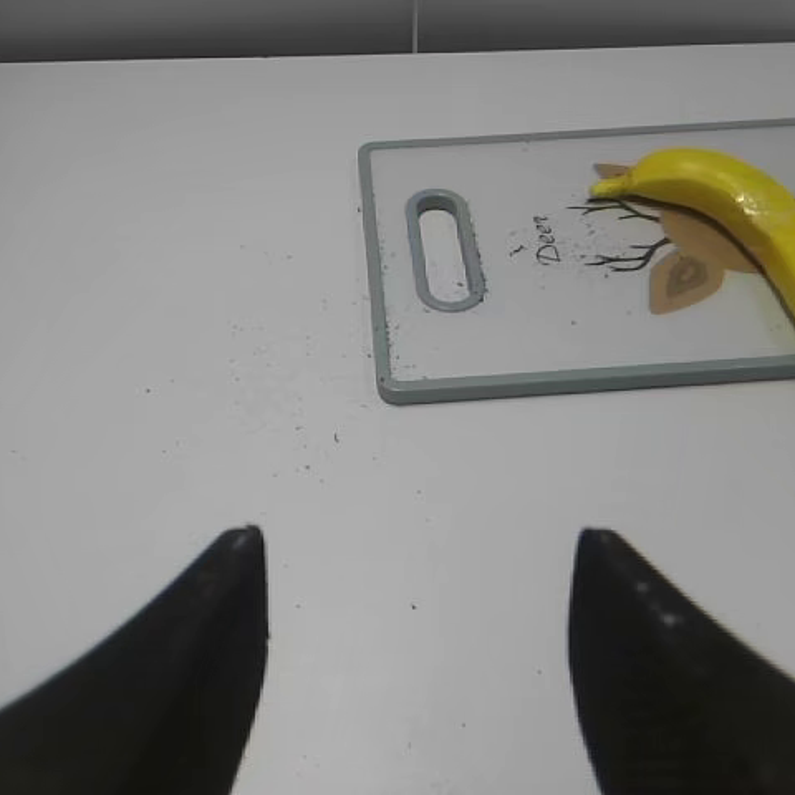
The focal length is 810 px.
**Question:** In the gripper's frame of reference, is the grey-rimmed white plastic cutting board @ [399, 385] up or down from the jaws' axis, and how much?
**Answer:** 8.4 centimeters down.

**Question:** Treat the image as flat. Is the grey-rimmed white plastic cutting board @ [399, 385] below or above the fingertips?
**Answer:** Above.

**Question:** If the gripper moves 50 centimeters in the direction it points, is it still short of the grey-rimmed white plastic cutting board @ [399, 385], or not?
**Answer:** No.

